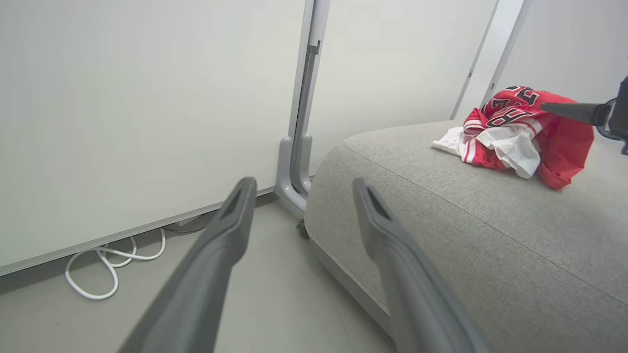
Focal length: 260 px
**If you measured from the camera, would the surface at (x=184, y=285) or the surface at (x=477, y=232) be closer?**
the surface at (x=184, y=285)

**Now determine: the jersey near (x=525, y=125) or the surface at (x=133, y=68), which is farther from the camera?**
the surface at (x=133, y=68)

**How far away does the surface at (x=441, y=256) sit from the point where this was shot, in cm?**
about 33.9 cm

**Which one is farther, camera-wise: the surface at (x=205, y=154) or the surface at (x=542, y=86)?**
the surface at (x=542, y=86)

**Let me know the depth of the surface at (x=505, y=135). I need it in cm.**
about 38.5 cm

